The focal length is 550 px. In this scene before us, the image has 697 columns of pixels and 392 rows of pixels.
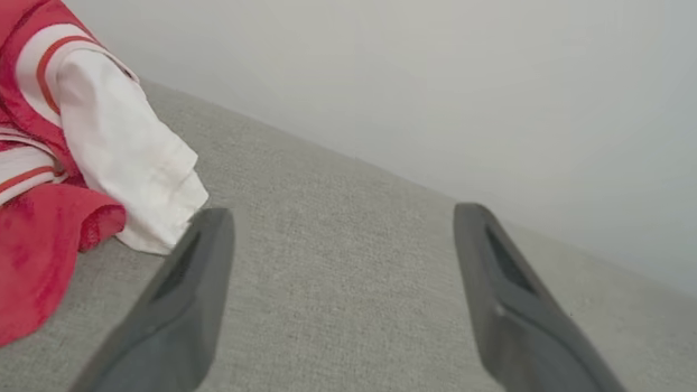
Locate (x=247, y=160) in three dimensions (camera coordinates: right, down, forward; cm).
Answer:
(-7.0, -2.5, 37.9)

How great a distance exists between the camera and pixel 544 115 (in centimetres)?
60.3

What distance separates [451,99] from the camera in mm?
590

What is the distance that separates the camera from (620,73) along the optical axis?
57.4cm

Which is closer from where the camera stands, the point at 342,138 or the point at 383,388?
the point at 383,388

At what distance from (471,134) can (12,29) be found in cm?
47.3

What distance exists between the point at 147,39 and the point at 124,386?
548 millimetres

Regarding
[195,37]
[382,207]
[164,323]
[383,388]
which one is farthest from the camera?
[195,37]

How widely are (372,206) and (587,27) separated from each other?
1.066 feet

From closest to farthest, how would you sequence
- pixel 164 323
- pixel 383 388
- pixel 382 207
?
1. pixel 164 323
2. pixel 383 388
3. pixel 382 207

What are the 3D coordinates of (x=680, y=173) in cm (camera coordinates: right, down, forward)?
(39.6, -2.7, 65.2)

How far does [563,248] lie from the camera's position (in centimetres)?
46.0

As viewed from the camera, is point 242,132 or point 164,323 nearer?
point 164,323

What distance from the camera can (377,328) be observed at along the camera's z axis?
303 millimetres

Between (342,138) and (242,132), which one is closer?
(242,132)

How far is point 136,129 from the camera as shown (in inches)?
10.63

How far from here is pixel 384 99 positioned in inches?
23.19

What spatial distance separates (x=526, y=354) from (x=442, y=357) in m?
0.240

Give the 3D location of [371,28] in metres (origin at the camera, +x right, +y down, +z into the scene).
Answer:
(0.023, -0.170, 0.543)

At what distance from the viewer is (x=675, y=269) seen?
744mm

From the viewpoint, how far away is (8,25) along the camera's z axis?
241 mm

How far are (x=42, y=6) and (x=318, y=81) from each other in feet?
1.130

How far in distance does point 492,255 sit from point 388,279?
250 millimetres
